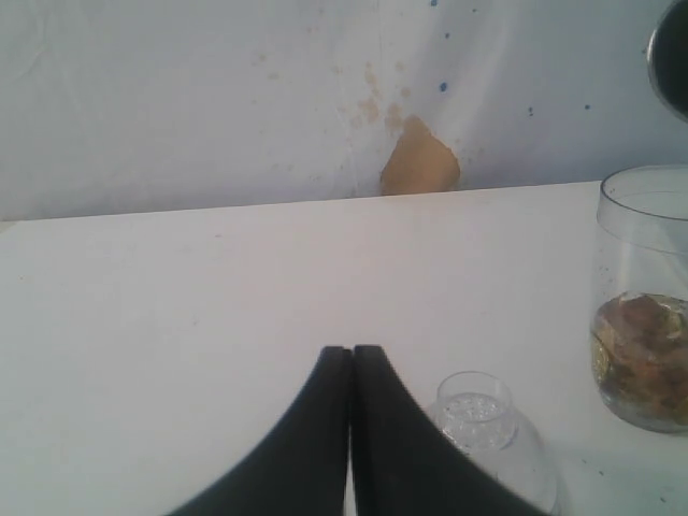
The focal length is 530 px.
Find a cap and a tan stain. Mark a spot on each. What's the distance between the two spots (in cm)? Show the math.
Cap: pixel (486, 425), depth ≈ 29.1 cm
Tan stain: pixel (419, 161), depth ≈ 69.4 cm
Difference across the image ≈ 20.1 cm
Depth difference = 69.4 - 29.1 = 40.3 cm
Straight-line distance = sqrt(difference across the image^2 + depth difference^2) = sqrt(20.1^2 + 40.3^2) = 45.0 cm
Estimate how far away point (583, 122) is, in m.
0.651
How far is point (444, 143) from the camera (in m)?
0.679
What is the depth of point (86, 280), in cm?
57.5
